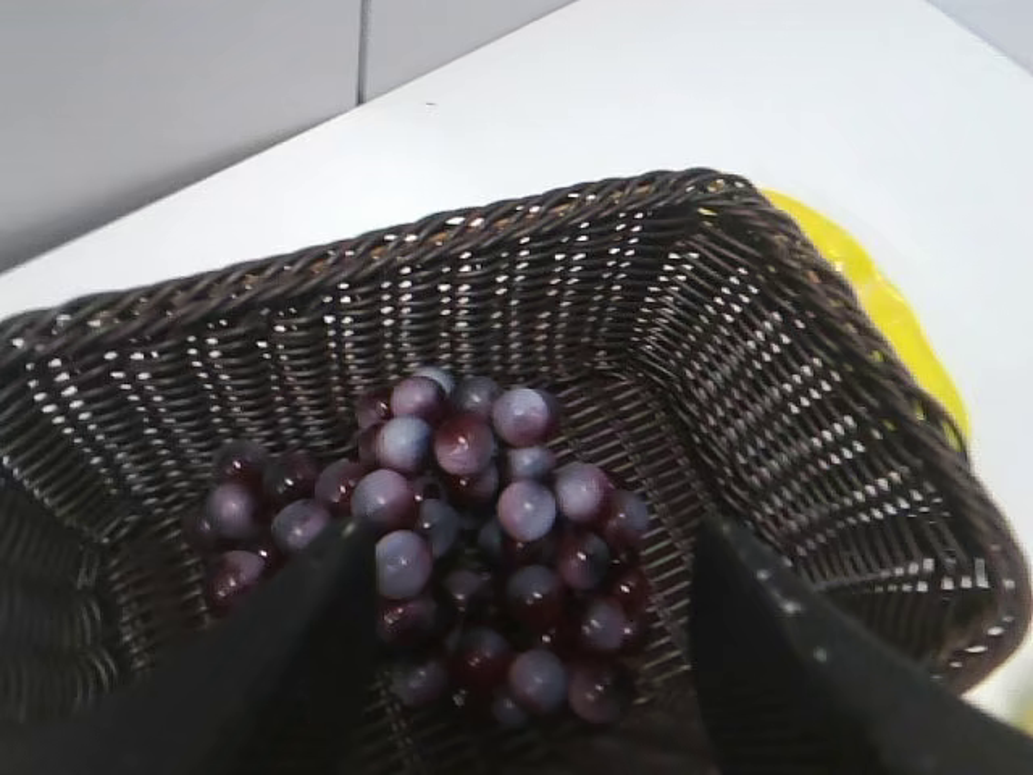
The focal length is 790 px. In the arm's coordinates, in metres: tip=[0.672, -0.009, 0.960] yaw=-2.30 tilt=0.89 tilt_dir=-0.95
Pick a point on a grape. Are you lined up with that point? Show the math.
Grape: at (536, 670)
Spot straight below the gripper: (384, 714)
Error right in the picture ≈ 0.053 m
Error up in the picture ≈ 0.015 m
Picture right, in the arm's axes = (cos(yaw), sin(yaw)) = (cos(-2.30), sin(-2.30)) = (-0.666, -0.746)
Picture up, in the arm's axes = (-sin(yaw), cos(yaw)) = (0.746, -0.666)
Move = error right × picture right + error up × picture up = 0.053 × (-0.666, -0.746) + 0.015 × (0.746, -0.666) = (-0.024, -0.050) m
Goal = tip + move = (0.672, -0.009) + (-0.024, -0.050) = (0.648, -0.059) m
Length of the move = √((-0.024)² + (-0.050)²) = 0.055 m
Lined up (within 0.02 m)? 0.055 ≥ 0.02, so no
